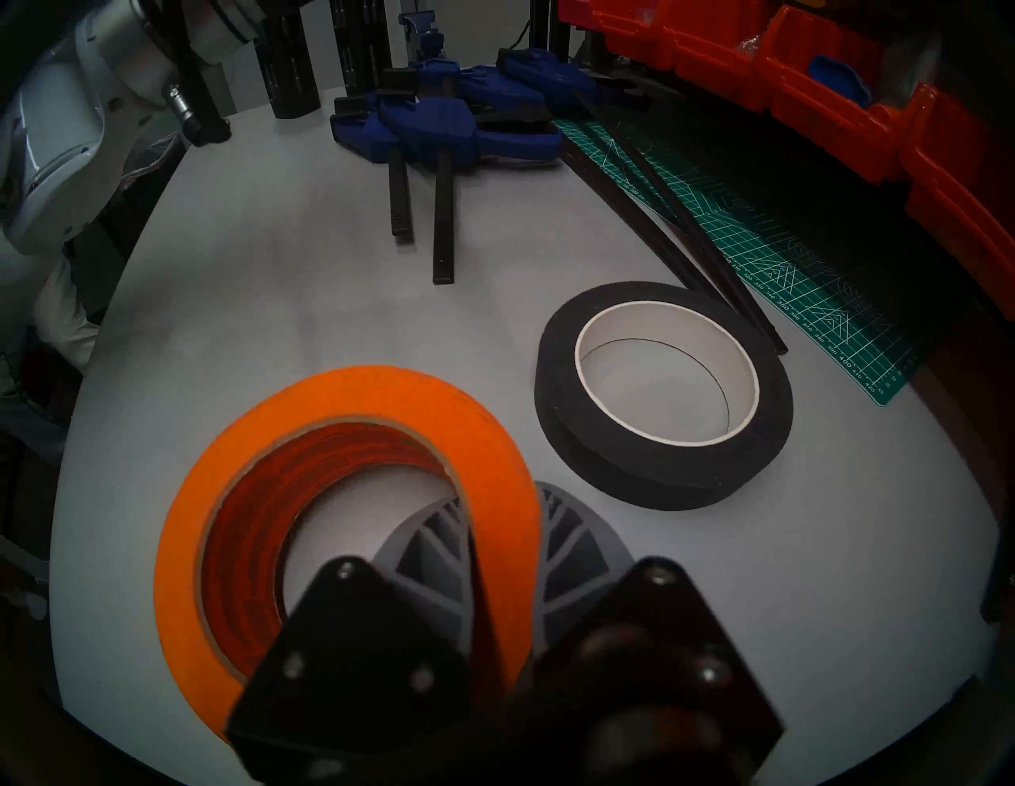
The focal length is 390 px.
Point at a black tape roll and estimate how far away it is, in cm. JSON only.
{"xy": [657, 473], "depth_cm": 13.3}
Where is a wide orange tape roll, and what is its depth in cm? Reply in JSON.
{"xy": [301, 437], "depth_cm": 11.9}
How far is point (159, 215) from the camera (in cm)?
31.7
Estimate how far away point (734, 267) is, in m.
0.242
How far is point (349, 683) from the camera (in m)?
0.051
